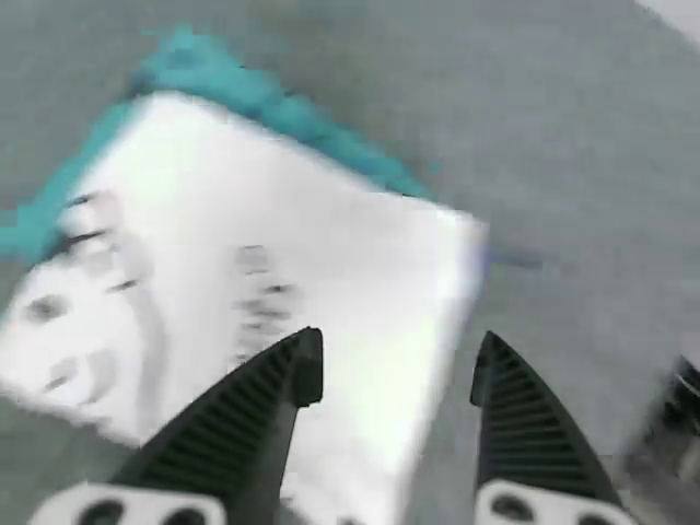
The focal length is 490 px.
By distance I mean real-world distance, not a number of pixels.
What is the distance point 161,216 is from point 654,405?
0.880 ft

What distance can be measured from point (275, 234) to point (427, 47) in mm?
169

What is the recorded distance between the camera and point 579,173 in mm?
290

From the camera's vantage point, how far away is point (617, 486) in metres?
0.258

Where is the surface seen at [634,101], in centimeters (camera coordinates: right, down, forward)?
(16.8, -9.9, 30.3)

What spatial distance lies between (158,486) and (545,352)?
0.232 m

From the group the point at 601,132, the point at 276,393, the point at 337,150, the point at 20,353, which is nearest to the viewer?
the point at 276,393

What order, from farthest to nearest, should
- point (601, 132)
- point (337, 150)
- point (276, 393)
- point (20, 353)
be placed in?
point (601, 132), point (337, 150), point (20, 353), point (276, 393)

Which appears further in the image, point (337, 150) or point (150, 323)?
point (337, 150)

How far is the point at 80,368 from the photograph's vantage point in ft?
0.606

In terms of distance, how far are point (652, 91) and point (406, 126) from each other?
0.517 ft

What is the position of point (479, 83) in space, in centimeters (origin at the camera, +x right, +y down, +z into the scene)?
(7.1, -10.7, 29.5)

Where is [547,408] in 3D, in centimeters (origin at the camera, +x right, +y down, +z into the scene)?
(3.7, 2.9, 9.8)

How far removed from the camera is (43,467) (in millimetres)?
234

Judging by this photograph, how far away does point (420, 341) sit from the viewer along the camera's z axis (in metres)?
0.194

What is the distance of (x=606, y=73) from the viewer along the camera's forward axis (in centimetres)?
30.5

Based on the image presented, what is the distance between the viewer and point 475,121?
290 millimetres

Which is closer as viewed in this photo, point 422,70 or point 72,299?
point 72,299

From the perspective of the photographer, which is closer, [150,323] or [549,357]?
[150,323]

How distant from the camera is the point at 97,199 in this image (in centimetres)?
20.3

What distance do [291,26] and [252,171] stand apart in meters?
0.132

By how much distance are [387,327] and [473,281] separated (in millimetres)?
93

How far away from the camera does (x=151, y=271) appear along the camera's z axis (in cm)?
19.5
